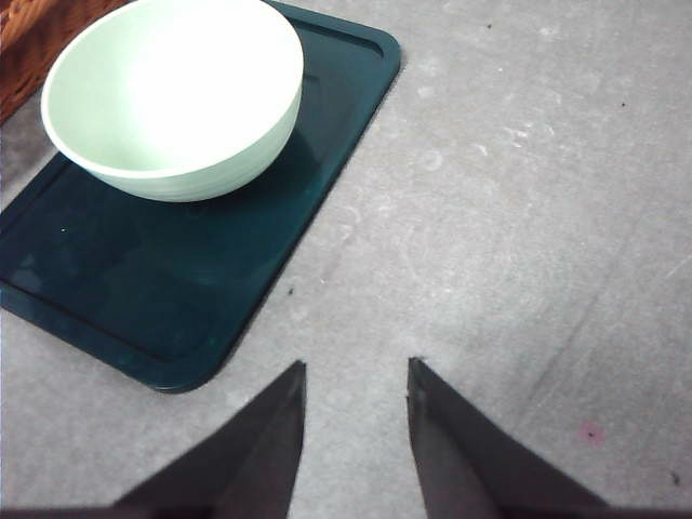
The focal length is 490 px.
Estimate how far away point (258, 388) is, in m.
0.236
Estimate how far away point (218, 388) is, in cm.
23.7
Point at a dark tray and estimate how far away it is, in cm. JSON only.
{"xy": [130, 293], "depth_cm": 25.8}
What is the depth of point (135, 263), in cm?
26.6
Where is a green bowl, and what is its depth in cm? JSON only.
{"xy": [173, 97], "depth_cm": 29.6}
